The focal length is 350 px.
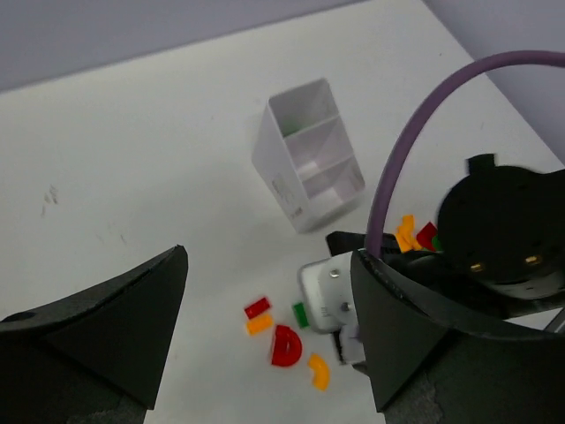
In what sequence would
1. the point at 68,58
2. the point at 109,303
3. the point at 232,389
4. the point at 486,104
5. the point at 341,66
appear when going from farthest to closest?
the point at 486,104 → the point at 341,66 → the point at 68,58 → the point at 232,389 → the point at 109,303

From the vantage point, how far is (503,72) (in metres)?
0.758

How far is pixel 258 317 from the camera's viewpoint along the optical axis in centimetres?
43.9

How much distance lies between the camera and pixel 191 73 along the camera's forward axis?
556 millimetres

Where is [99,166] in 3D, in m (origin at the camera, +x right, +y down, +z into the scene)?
(-0.246, -0.065, 0.464)

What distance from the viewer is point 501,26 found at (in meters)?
0.724

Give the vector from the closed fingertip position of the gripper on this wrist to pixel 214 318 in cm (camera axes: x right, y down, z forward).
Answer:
(-7.7, 11.2, 28.1)

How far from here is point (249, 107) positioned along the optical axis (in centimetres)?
56.0

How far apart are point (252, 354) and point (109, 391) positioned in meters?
0.365

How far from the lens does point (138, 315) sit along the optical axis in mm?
101

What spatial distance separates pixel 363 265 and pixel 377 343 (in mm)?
29

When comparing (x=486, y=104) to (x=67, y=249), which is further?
(x=486, y=104)

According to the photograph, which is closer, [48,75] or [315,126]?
[315,126]

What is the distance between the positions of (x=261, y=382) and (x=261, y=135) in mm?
311

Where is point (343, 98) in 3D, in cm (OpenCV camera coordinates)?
(11.2, -20.8, 61.9)

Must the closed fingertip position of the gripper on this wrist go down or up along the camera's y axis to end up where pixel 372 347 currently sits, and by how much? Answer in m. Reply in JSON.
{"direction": "down", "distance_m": 0.027}

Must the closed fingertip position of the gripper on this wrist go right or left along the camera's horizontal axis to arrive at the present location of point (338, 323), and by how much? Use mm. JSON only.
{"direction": "right", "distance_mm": 39}

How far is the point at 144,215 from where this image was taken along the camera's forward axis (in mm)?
455

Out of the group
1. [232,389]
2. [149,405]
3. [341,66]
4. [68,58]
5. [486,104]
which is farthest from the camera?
[486,104]

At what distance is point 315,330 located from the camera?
0.200 m

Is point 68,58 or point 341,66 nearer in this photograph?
point 68,58

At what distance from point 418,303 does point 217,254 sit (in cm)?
39.3

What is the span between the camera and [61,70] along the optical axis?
0.488 m

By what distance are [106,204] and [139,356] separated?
39.7 centimetres

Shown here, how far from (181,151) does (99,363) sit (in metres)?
0.452

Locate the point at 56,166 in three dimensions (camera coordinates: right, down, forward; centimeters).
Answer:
(-29.5, -6.3, 45.0)

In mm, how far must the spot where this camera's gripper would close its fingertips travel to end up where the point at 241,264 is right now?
321
